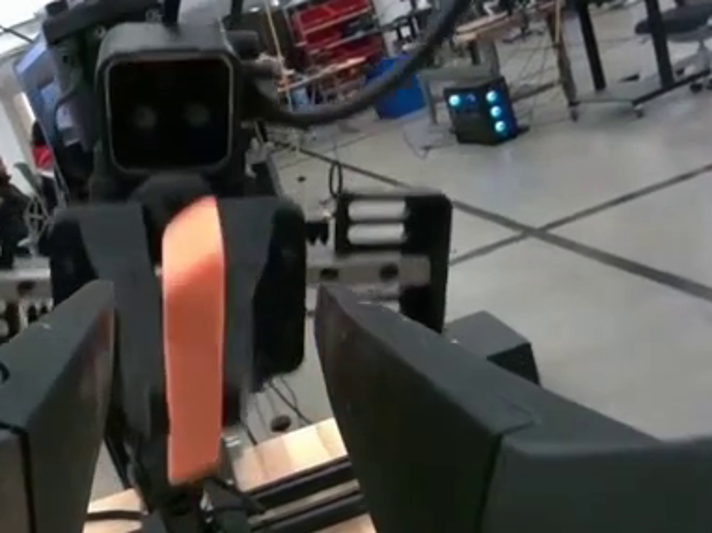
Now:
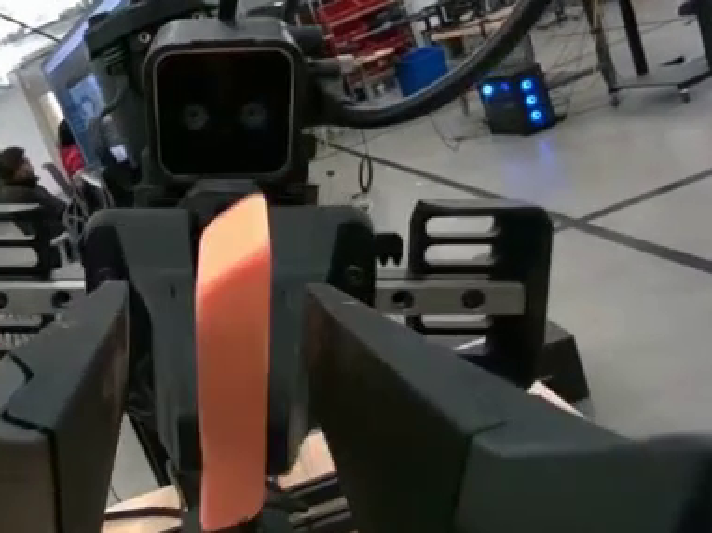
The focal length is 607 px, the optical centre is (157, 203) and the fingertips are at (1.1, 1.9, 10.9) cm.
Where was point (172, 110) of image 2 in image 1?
[123, 112]
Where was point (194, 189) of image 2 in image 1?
[145, 183]
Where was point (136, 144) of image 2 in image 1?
[89, 138]
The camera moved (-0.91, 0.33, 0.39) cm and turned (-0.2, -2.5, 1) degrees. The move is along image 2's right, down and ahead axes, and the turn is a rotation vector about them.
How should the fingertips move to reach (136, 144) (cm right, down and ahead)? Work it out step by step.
Same point in image 1: (89, 138)
Lens distortion: small
With the camera's turn undone = (89, 138) rotated by (0.2, 2.5, -1) degrees = (115, 137)
Shift in x = 115 − 136 = -21 px
Pixels from centre = 115 − 157 = -42 px
Depth = (focal length × move right − pixels from centre × move ahead) / shift = (607 × (-0.91) − (-42) × 0.39) / (-21) = (-552.37 − (-16.38)) / (-21) = -535.99 / (-21) = 25.5 cm
Right of the camera = (x − centre x) × depth / focal length = (136 − 157) × 25.5 / 607 = -0.9 cm
Down from the camera = (y − centre y) × depth / focal length = (144 − 203) × 25.5 / 607 = -2.5 cm
From the fingertips = (right, down, depth) − fingertips = (-0.9, -2.5, 25.5) − (1.1, 1.9, 10.9) = (-2.0, -4.4, 14.6) cm
Is that point where the fingertips would close? no
